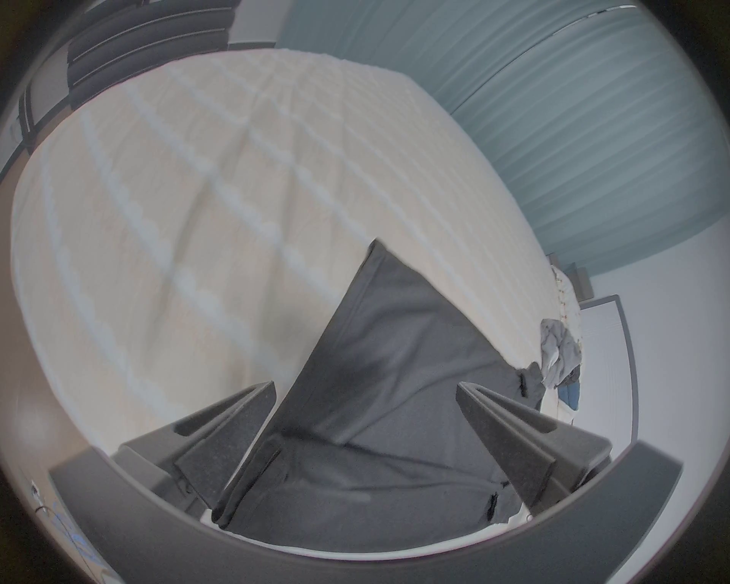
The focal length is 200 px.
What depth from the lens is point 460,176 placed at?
1.460 ft

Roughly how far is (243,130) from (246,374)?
0.26 meters

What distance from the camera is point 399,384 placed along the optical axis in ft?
0.58

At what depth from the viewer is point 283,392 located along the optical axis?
0.441 feet

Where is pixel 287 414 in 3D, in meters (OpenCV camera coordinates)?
(-0.056, 0.090, 0.125)

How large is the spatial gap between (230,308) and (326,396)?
98mm

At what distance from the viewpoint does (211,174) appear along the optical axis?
0.452 ft

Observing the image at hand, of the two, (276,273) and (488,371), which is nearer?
(276,273)

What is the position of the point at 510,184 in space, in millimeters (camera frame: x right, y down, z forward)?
(1035, -761, 1085)

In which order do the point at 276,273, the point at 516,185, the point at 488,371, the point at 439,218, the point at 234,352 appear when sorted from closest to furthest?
the point at 234,352
the point at 276,273
the point at 488,371
the point at 439,218
the point at 516,185

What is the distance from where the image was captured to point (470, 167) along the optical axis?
21.59 inches

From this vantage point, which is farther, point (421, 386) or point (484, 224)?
point (484, 224)

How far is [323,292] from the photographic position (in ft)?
0.57

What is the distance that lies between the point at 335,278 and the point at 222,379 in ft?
0.41

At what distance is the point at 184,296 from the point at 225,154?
0.483 feet

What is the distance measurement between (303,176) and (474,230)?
0.36 metres

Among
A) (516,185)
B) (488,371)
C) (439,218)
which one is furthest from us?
(516,185)

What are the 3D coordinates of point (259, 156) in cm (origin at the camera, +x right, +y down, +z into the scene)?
(-11.2, -14.5, 16.9)

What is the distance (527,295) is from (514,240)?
0.672 feet

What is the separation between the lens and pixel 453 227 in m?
0.33

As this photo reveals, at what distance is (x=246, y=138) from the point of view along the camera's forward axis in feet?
0.54

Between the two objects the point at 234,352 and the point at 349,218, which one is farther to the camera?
the point at 349,218

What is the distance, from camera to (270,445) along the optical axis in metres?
0.11
